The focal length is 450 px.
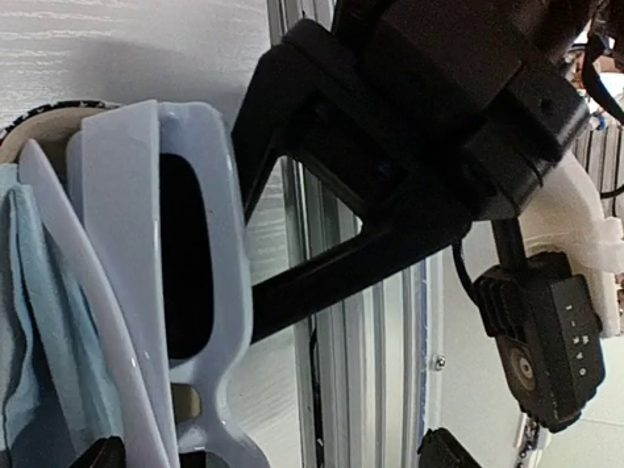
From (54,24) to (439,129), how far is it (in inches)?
4.22

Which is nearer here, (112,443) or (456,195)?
(112,443)

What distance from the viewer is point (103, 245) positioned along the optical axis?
0.086 metres

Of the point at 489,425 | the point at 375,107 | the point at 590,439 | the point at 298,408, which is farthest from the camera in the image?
the point at 590,439

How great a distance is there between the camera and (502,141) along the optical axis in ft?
0.279

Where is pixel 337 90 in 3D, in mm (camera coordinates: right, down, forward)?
(6, -32, 98)

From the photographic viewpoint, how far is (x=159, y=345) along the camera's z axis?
3.28 inches

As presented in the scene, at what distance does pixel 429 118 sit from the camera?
92 millimetres

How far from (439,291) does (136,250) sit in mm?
216

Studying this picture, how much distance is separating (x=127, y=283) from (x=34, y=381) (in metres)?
0.040

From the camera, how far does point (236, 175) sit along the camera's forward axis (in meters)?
0.099

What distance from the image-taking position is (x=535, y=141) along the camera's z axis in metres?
0.085

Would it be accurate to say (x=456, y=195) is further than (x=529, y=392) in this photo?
No

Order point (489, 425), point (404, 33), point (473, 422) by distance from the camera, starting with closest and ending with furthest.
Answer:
1. point (404, 33)
2. point (473, 422)
3. point (489, 425)

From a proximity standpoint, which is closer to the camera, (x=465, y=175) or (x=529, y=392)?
(x=465, y=175)

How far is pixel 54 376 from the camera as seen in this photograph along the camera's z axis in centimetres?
8.6

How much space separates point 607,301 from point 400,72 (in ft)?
0.291

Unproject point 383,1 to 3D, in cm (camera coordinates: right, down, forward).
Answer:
(1.6, -4.7, 8.3)

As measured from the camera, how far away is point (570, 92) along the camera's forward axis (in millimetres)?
80

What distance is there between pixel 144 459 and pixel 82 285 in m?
0.039

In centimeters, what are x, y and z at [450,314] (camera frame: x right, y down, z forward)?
(9.5, 5.4, 29.2)

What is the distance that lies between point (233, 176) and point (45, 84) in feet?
0.205

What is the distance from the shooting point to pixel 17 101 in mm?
97
